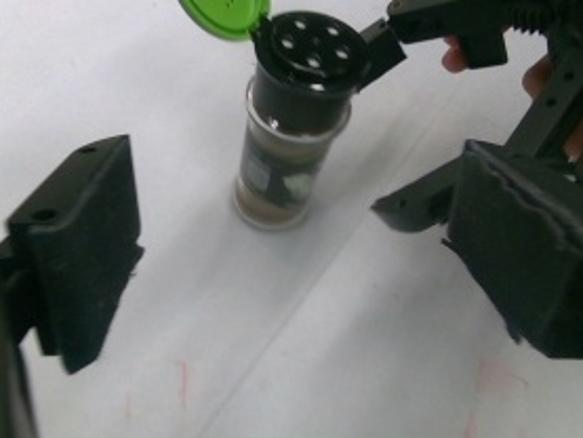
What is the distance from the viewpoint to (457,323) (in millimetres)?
233

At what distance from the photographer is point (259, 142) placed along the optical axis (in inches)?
7.16

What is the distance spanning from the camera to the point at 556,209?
8.0 centimetres

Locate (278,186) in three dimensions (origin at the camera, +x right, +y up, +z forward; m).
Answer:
(-0.006, 0.014, 0.201)

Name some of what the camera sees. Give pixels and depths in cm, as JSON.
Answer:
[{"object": "jar", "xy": [291, 156], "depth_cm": 18.3}]

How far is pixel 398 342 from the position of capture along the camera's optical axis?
0.727 feet

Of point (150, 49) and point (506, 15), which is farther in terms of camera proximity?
point (150, 49)

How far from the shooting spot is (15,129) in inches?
9.34

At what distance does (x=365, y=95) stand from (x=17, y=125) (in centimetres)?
20.7

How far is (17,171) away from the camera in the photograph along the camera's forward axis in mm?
226

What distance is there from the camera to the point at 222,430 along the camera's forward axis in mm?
188

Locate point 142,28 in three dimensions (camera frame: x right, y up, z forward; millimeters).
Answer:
(-98, 125, 292)

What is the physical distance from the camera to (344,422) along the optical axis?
0.199 meters

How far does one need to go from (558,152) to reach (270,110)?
97 millimetres

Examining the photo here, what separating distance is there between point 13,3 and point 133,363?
0.246m

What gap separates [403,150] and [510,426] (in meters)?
0.155

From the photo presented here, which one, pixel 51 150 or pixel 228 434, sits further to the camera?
pixel 51 150
